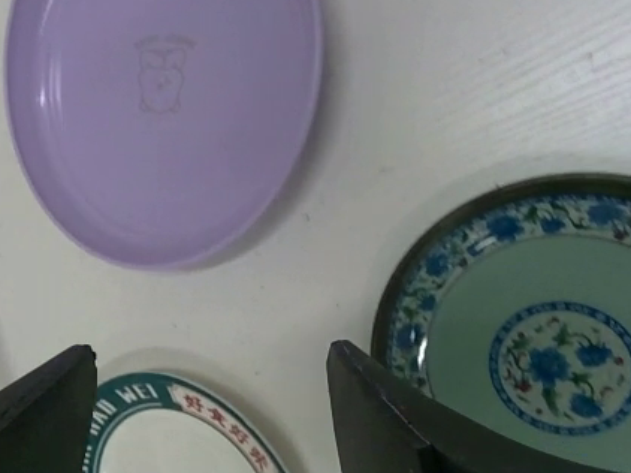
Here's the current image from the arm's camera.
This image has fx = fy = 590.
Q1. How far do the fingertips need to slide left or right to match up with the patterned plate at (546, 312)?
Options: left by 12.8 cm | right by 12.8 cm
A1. right by 12.8 cm

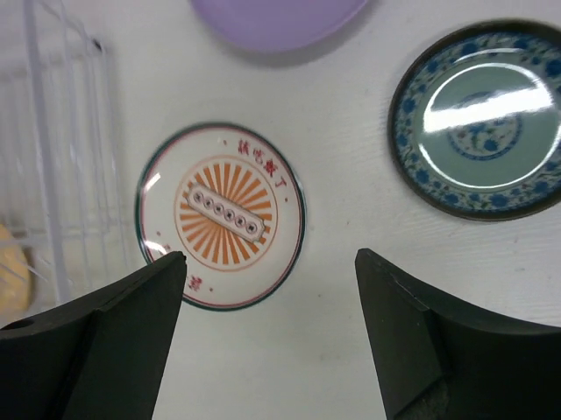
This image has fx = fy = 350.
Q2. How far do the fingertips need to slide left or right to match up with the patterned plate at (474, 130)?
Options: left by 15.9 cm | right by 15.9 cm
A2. right by 15.9 cm

